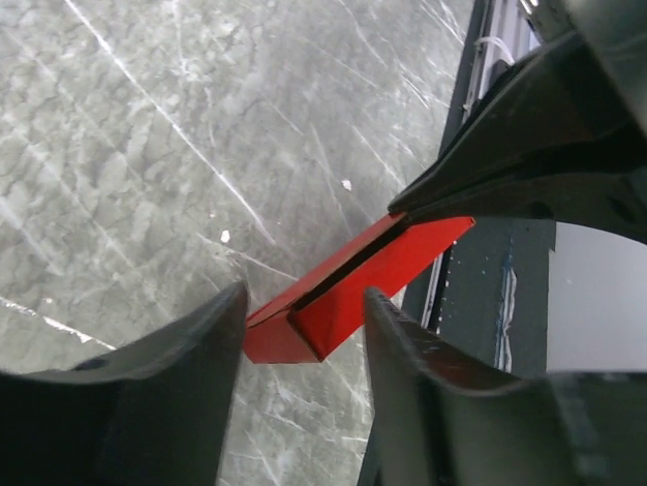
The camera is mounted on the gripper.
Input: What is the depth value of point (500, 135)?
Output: I'd say 11.8 cm.
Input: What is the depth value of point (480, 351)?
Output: I'd say 31.3 cm.
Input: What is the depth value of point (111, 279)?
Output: I'd say 20.9 cm.
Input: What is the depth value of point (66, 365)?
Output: I'd say 18.8 cm.
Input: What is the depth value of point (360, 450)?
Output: I'd say 24.2 cm.
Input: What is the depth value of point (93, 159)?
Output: I'd say 22.6 cm.
